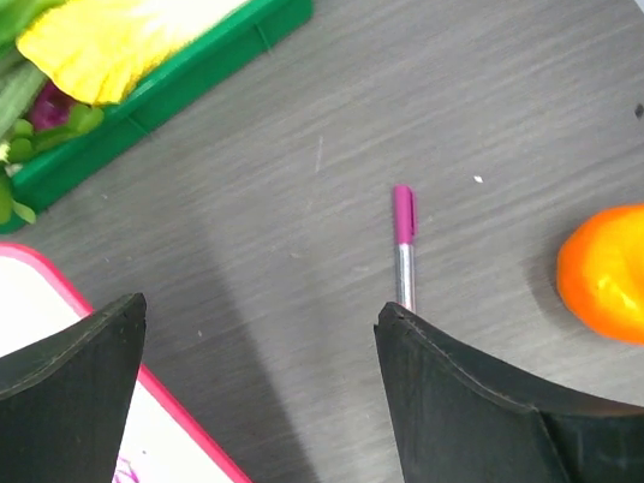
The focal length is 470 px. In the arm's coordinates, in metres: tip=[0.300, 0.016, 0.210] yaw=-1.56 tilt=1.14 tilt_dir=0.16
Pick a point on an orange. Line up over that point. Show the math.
Orange: pixel (603, 262)
Going straight down, the gripper lands at: (350, 341)
Error right in the image: about 0.140 m
Error up in the image: about 0.034 m
Image right, in the arm's axes = (cos(yaw), sin(yaw)) = (cos(-1.56), sin(-1.56)) = (0.011, -1.000)
Image up, in the arm's axes = (-sin(yaw), cos(yaw)) = (1.000, 0.011)
Move = error right * image right + error up * image up = 0.140 * (0.011, -1.000) + 0.034 * (1.000, 0.011) = (0.036, -0.140) m
Target = tip + move = (0.300, 0.016) + (0.036, -0.140) = (0.336, -0.124) m
Distance to move = sqrt(0.036^2 + (-0.140)^2) = 0.145 m
Lined up to begin with (within 0.02 m)? 0.145 >= 0.02, so no
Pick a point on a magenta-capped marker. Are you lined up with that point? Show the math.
Magenta-capped marker: pixel (405, 228)
Going straight down, the gripper lands at: (350, 341)
Error right in the image: about 0.042 m
Error up in the image: about 0.076 m
Image right, in the arm's axes = (cos(yaw), sin(yaw)) = (cos(-1.56), sin(-1.56)) = (0.011, -1.000)
Image up, in the arm's axes = (-sin(yaw), cos(yaw)) = (1.000, 0.011)
Move = error right * image right + error up * image up = 0.042 * (0.011, -1.000) + 0.076 * (1.000, 0.011) = (0.076, -0.041) m
Target = tip + move = (0.300, 0.016) + (0.076, -0.041) = (0.376, -0.025) m
Distance to move = sqrt(0.076^2 + (-0.041)^2) = 0.086 m
Lined up (within 0.02 m)? 0.086 >= 0.02, so no
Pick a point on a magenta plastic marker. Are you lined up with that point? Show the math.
Magenta plastic marker: pixel (403, 196)
Going straight down, the gripper lands at: (350, 341)
Error right in the image: about 0.041 m
Error up in the image: about 0.099 m
Image right, in the arm's axes = (cos(yaw), sin(yaw)) = (cos(-1.56), sin(-1.56)) = (0.011, -1.000)
Image up, in the arm's axes = (-sin(yaw), cos(yaw)) = (1.000, 0.011)
Move = error right * image right + error up * image up = 0.041 * (0.011, -1.000) + 0.099 * (1.000, 0.011) = (0.099, -0.040) m
Target = tip + move = (0.300, 0.016) + (0.099, -0.040) = (0.399, -0.024) m
Distance to move = sqrt(0.099^2 + (-0.040)^2) = 0.107 m
Lined up (within 0.02 m)? 0.107 >= 0.02, so no
